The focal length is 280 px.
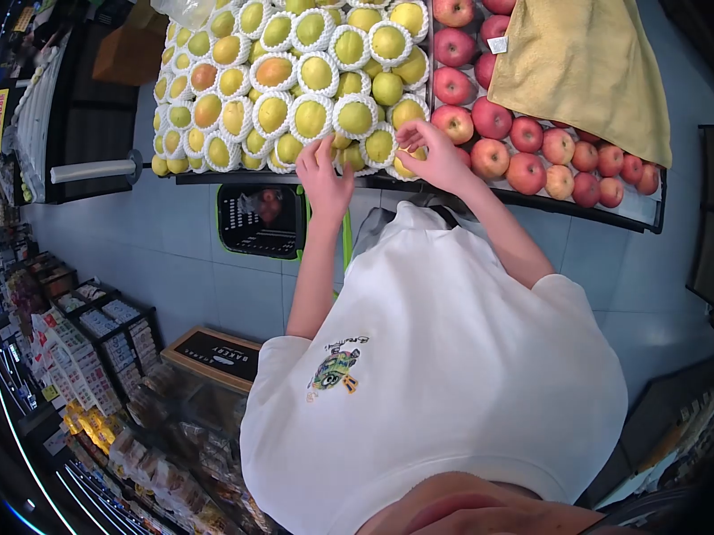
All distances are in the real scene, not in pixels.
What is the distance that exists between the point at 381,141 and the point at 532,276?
36.2cm

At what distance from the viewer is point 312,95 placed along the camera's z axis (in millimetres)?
411

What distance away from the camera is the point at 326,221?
464 mm

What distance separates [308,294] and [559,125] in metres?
0.632

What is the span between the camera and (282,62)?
15.16 inches

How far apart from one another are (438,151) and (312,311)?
329 mm

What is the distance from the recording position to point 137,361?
5.999 feet

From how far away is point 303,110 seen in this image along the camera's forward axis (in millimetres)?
426

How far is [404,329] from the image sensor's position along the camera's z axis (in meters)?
0.281

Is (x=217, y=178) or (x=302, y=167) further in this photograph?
(x=217, y=178)

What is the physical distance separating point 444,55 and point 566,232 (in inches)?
56.73

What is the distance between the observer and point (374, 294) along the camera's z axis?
359 millimetres

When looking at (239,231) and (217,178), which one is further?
(239,231)

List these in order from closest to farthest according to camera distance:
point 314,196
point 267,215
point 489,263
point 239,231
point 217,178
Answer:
point 489,263 → point 314,196 → point 217,178 → point 239,231 → point 267,215

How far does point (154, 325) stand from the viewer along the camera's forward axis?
2106mm

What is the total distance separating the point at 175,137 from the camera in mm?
513

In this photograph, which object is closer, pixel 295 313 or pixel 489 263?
pixel 489 263

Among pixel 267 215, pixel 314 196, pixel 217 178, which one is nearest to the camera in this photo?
pixel 314 196

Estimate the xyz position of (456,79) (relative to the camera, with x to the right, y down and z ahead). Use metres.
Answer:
(0.180, -0.326, 0.378)

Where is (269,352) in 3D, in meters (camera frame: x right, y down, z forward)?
(-0.136, 0.134, 0.401)

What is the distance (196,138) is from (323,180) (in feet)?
1.183

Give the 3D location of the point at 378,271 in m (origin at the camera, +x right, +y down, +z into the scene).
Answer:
(0.030, 0.006, 0.387)

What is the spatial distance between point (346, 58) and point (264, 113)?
0.183 meters
